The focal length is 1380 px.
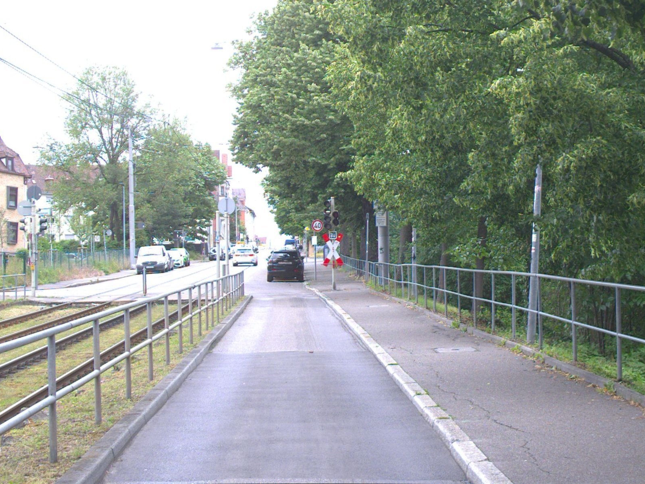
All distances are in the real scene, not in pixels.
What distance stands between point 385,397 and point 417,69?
3.50 meters

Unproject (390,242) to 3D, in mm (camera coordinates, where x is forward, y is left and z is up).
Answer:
(62324, -3071, -21)

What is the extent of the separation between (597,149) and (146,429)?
441cm

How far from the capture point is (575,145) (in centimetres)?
1249

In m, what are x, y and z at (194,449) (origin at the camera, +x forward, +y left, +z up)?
(10.22, 0.95, -1.52)

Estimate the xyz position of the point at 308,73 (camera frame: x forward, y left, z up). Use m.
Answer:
(42.45, 0.41, 5.14)

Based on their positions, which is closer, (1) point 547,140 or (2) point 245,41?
(1) point 547,140

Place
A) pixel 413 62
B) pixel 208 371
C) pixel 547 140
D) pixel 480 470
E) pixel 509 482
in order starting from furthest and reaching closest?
pixel 208 371, pixel 413 62, pixel 547 140, pixel 480 470, pixel 509 482

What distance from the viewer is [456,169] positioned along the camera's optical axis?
22.2 m

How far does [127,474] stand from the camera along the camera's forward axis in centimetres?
921

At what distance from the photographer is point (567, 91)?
38.8 ft

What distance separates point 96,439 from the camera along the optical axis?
10.2 metres

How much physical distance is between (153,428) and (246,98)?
5496cm

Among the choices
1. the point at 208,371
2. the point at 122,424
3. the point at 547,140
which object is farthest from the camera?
the point at 208,371

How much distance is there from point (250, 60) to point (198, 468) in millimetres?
54341

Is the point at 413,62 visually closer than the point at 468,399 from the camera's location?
No

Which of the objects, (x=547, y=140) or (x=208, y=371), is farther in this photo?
(x=208, y=371)

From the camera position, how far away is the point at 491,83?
14.5 metres

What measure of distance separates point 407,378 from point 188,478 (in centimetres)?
621

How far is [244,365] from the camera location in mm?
18026

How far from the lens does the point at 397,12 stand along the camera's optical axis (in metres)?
14.3

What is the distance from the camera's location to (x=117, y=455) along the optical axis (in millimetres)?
9375

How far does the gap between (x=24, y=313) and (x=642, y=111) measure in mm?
34072
